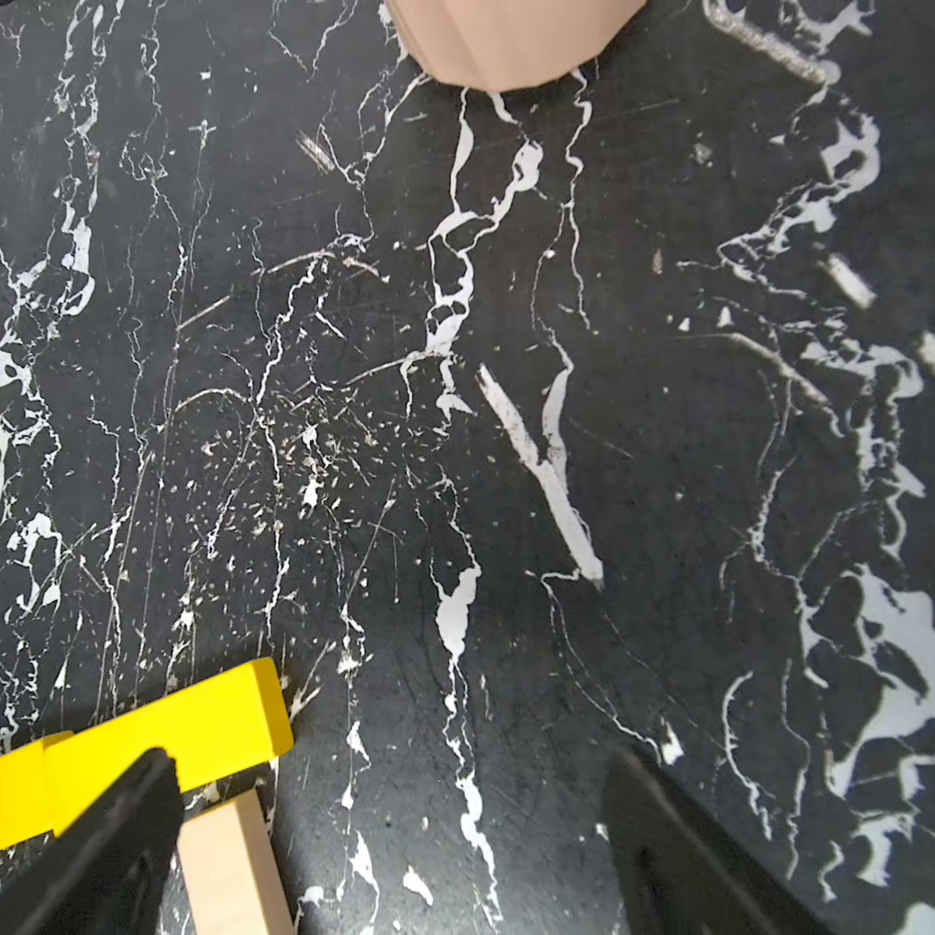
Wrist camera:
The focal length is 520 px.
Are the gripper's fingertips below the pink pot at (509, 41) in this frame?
Yes.
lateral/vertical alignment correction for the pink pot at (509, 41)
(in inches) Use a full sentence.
Aligning the claw with the pink pot at (509, 41) in the gripper frame takes 1.6 inches to the right and 5.3 inches up.
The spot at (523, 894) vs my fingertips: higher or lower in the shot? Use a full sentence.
In the shot, the spot at (523, 894) appears lower than the fingertips.
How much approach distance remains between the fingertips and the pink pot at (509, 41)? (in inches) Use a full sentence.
The axial distance from the jaws to the pink pot at (509, 41) is 6.8 inches.
